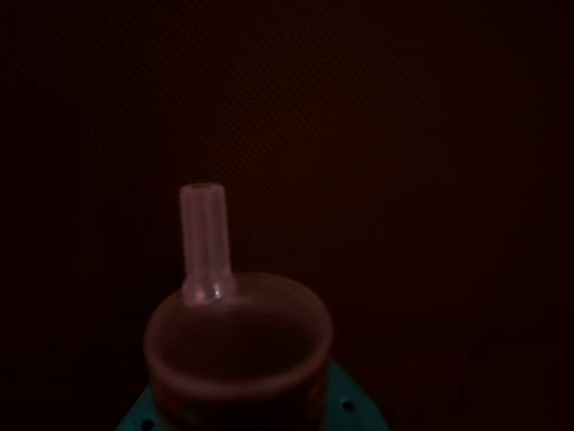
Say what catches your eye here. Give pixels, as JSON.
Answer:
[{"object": "clear tube", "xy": [204, 237]}]

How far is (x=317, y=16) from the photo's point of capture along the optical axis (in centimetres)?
10.4
